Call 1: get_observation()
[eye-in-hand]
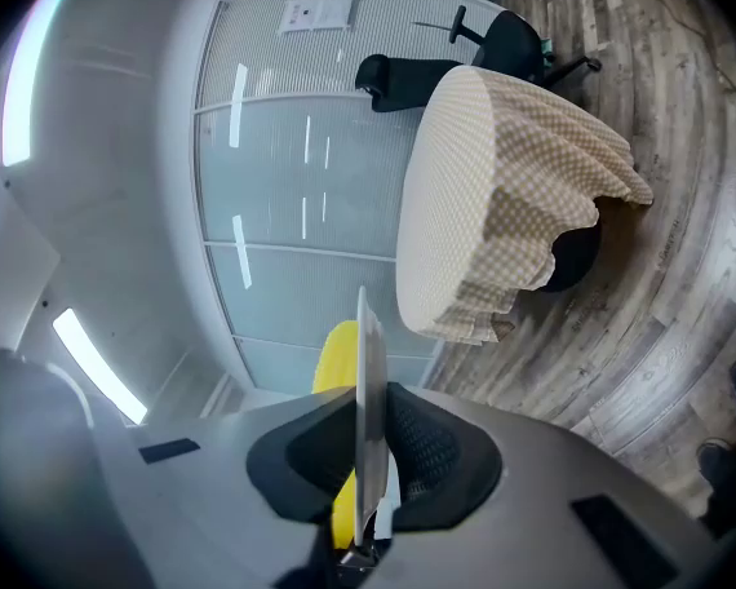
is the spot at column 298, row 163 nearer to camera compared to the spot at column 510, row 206 No.
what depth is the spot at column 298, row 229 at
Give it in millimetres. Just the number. 1334
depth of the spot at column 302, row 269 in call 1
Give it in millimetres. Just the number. 1501
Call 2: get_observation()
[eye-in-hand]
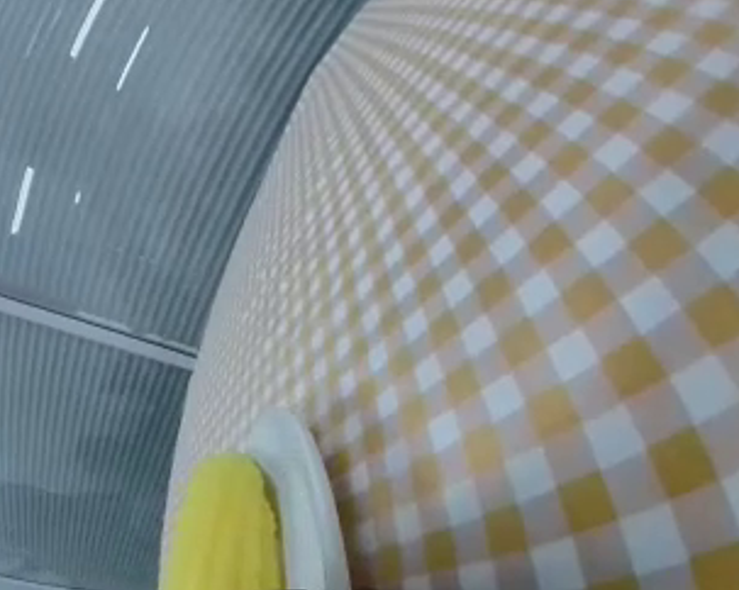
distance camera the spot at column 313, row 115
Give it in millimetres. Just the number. 432
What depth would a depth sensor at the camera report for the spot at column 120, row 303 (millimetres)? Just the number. 626
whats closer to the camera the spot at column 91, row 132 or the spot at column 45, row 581 spot at column 91, row 132
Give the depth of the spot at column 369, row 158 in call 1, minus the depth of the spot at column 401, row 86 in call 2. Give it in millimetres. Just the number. 838
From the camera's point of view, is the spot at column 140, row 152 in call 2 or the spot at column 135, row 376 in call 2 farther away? spot at column 135, row 376 in call 2
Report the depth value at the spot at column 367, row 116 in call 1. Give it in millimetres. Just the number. 936
